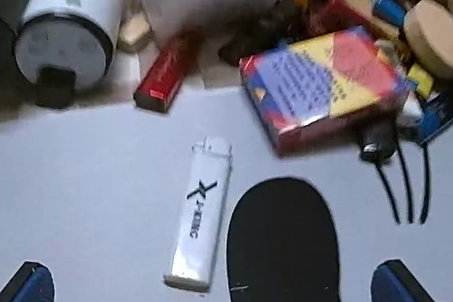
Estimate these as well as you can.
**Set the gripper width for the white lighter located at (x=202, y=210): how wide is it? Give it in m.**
0.019 m

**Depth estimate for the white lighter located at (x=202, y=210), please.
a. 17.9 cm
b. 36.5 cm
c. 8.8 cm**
a.

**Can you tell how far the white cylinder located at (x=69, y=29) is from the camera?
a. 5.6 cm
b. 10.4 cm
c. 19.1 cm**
c.

